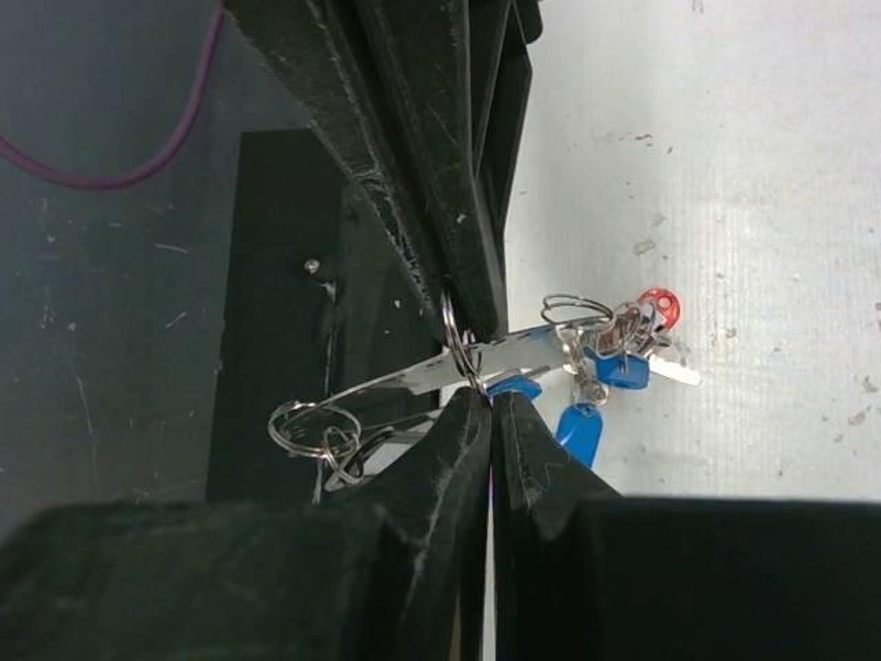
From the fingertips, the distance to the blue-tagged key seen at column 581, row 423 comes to 16.1 cm.
